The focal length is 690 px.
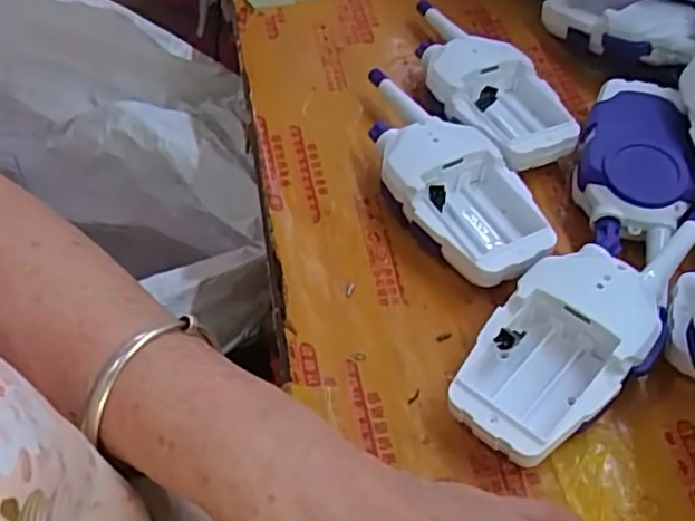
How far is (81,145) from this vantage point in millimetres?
563

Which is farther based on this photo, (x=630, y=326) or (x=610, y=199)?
(x=610, y=199)

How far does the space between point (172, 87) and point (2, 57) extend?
5.34 inches

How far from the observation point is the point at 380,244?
14.94 inches

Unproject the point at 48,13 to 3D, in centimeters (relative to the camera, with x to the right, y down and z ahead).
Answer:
(-23.7, -19.5, 56.5)

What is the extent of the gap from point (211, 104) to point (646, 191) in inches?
14.38

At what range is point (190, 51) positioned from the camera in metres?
0.561

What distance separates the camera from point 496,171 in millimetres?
378

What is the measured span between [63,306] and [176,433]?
7.6cm

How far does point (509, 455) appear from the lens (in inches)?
11.74

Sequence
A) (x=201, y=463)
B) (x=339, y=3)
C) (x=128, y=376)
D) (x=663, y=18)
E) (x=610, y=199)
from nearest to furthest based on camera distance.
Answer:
1. (x=201, y=463)
2. (x=128, y=376)
3. (x=610, y=199)
4. (x=663, y=18)
5. (x=339, y=3)

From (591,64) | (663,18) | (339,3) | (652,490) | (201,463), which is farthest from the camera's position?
(339,3)

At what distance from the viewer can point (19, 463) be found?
18.4cm

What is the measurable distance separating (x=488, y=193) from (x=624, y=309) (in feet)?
0.356

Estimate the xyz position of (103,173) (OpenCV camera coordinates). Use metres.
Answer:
(-0.199, -0.071, 0.577)

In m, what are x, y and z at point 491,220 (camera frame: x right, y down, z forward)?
(0.079, -0.022, 0.378)

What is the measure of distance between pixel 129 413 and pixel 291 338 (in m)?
0.111

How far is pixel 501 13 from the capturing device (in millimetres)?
524

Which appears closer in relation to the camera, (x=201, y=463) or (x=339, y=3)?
(x=201, y=463)

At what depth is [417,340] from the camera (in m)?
0.340

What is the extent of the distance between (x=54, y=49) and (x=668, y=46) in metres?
0.466

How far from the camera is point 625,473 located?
29.3 cm
